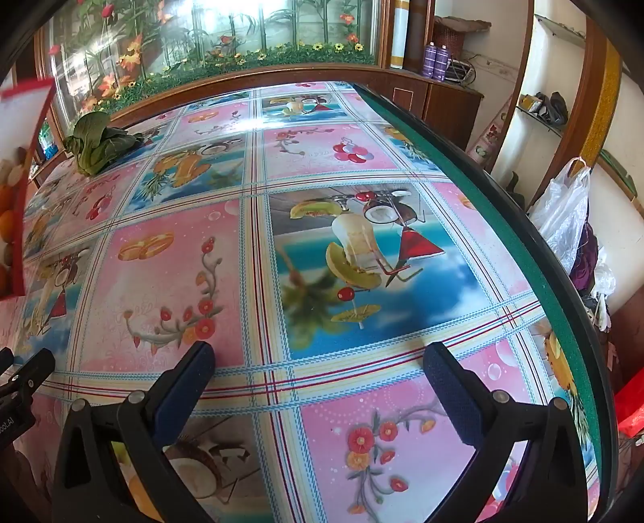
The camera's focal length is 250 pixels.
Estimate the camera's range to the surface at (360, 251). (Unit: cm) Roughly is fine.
15 cm or so.
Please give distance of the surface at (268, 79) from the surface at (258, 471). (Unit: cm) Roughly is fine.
About 124 cm, straight-line.
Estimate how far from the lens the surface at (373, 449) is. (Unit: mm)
It's about 84 mm away.
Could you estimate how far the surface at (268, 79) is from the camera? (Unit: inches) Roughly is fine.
33 in, roughly.
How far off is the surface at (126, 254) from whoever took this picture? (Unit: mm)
Roughly 147 mm.
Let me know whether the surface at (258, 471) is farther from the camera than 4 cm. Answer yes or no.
yes
